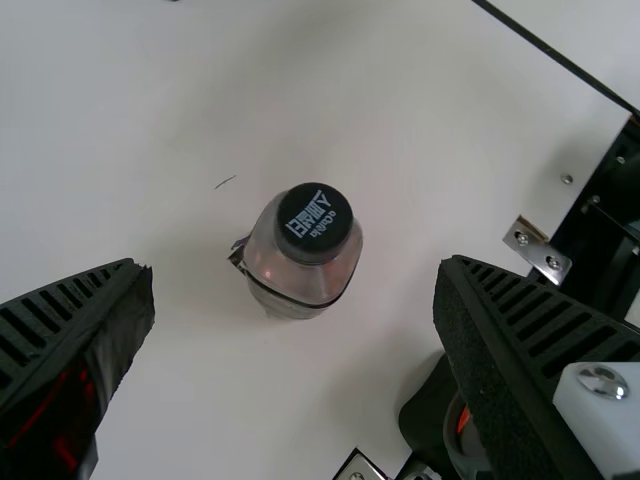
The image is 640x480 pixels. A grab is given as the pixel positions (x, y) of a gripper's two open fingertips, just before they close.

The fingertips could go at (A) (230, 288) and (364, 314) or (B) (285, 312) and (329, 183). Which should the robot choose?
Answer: B

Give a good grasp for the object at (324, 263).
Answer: [[283, 320], [327, 175]]

